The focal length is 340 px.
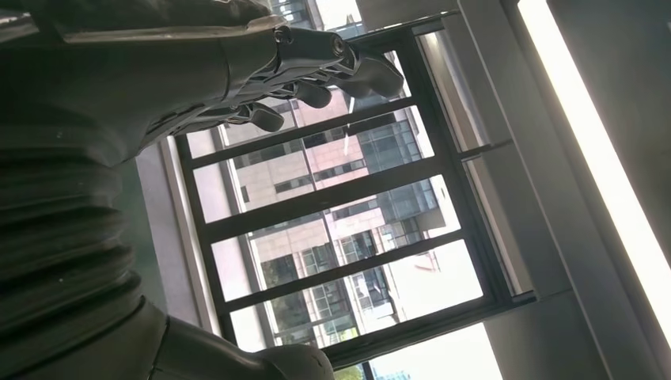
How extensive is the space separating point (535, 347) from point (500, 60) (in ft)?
5.414

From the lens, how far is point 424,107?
2.038 metres

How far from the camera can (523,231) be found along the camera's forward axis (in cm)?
201.7

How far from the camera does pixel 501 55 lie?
6.065 feet

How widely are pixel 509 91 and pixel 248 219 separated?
5.414 ft

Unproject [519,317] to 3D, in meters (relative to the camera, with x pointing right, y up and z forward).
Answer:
(1.082, -0.739, 2.003)

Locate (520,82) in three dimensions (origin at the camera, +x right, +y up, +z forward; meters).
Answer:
(1.013, 0.601, 1.867)

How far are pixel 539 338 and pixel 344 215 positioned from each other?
134.3 centimetres

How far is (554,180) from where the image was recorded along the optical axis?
1.902 metres

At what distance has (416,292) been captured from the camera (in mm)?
2084

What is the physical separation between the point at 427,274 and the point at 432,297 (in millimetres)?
141

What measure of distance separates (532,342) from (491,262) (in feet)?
1.665

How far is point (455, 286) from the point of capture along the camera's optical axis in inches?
82.02

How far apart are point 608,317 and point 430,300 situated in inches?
36.63

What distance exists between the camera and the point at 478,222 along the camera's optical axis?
2.060m

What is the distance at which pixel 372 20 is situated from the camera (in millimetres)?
1950

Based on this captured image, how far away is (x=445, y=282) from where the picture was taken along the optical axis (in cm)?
208.6

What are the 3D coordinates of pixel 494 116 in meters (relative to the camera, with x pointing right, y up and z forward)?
(0.919, 0.438, 1.979)
